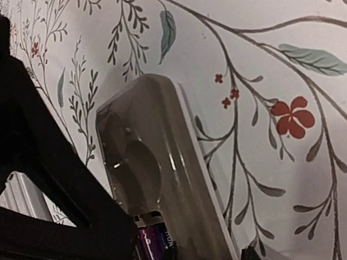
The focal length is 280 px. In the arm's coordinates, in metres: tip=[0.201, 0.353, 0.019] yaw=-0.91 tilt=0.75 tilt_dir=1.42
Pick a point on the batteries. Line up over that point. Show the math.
Batteries: pixel (151, 240)
Where the gripper would land: (208, 257)
Gap right in the picture ≈ -0.023 m
Gap up in the picture ≈ 0.004 m
Picture right, in the arm's axes = (cos(yaw), sin(yaw)) = (cos(-0.91), sin(-0.91)) = (0.614, -0.790)
Picture up, in the arm's axes = (-sin(yaw), cos(yaw)) = (0.790, 0.614)
Move = gap right × picture right + gap up × picture up = -0.023 × (0.614, -0.790) + 0.004 × (0.790, 0.614) = (-0.011, 0.021) m
Target = tip + move = (0.201, 0.353) + (-0.011, 0.021) = (0.190, 0.374) m
Distance to move = √((-0.011)² + 0.021²) = 0.024 m
Lined up before moving (within 0.02 m)? 0.024 ≥ 0.02, so no
